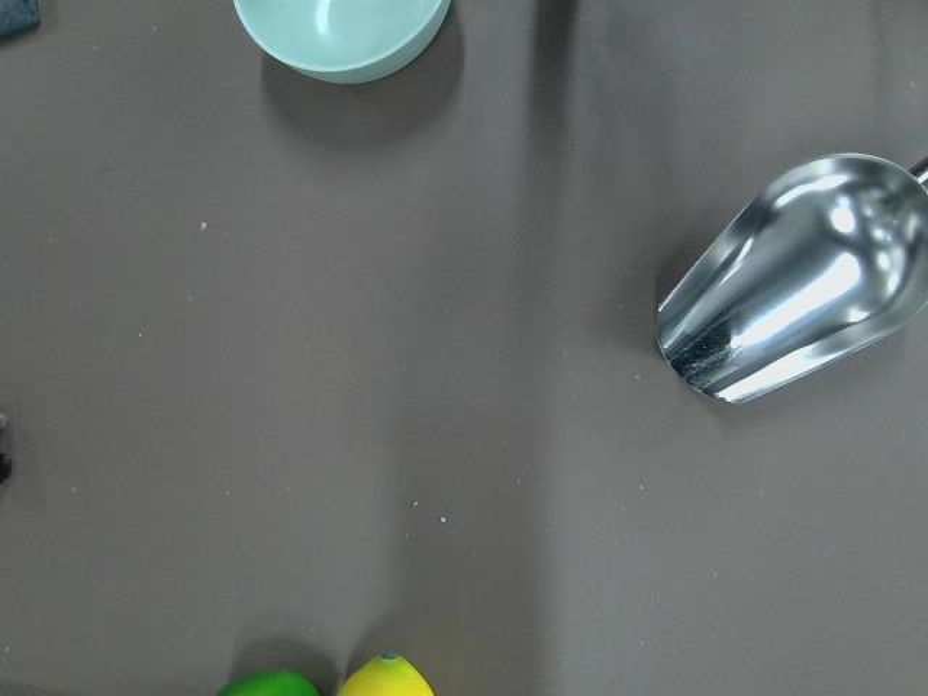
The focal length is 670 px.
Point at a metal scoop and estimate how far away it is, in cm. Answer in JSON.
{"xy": [817, 271], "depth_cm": 35.4}
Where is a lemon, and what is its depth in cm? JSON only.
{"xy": [387, 674], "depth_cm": 36.7}
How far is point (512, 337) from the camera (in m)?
0.41
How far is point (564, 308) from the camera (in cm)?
40.1
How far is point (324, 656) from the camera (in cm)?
41.1
